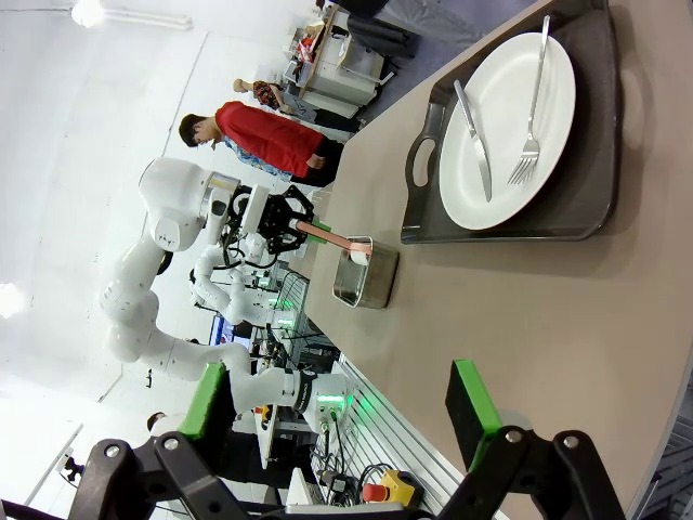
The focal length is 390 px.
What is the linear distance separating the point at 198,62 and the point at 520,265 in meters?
5.23

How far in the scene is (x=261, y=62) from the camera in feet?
15.25

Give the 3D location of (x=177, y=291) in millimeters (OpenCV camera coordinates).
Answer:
(-2248, 315, 4867)

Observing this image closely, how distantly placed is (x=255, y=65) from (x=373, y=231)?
4.74m

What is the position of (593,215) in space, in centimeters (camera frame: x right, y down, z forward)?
(21.3, -4.6, 29.3)

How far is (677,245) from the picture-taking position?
21.1cm

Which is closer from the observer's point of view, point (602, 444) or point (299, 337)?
point (602, 444)

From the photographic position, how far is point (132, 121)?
4215mm

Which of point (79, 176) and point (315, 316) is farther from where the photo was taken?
point (79, 176)

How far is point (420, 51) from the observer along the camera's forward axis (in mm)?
3171

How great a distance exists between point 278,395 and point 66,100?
506.5 cm

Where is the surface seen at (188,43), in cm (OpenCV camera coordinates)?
(-207.1, -292.9, 427.7)

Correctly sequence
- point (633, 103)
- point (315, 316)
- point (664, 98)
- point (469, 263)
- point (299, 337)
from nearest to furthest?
point (664, 98), point (633, 103), point (469, 263), point (315, 316), point (299, 337)

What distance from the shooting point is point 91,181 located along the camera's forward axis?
4.16 m

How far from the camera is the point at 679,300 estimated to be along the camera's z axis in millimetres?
202

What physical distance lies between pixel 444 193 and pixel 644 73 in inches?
12.21

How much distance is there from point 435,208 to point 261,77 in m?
4.96

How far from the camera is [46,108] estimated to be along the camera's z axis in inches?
146.83

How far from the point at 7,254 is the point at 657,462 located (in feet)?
19.71

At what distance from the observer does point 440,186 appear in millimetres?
528

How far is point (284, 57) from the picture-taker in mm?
4721

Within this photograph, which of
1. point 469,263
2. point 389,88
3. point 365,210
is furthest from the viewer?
point 389,88

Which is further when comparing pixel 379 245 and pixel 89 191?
pixel 89 191
